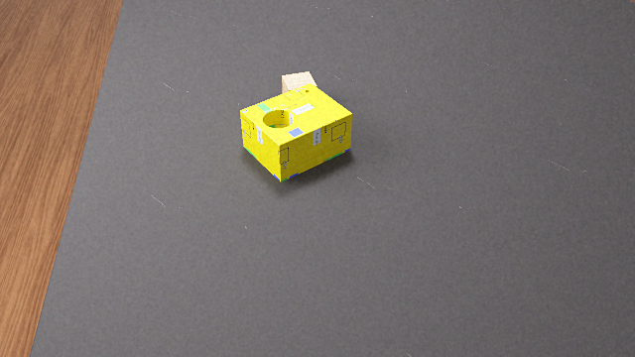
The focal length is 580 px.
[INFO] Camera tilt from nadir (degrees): 49°
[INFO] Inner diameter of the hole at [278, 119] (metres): 0.03 metres
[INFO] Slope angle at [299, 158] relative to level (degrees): 90°
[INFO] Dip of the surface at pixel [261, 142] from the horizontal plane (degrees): 90°
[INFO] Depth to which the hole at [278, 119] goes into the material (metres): 0.02 metres
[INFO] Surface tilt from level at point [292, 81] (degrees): 1°
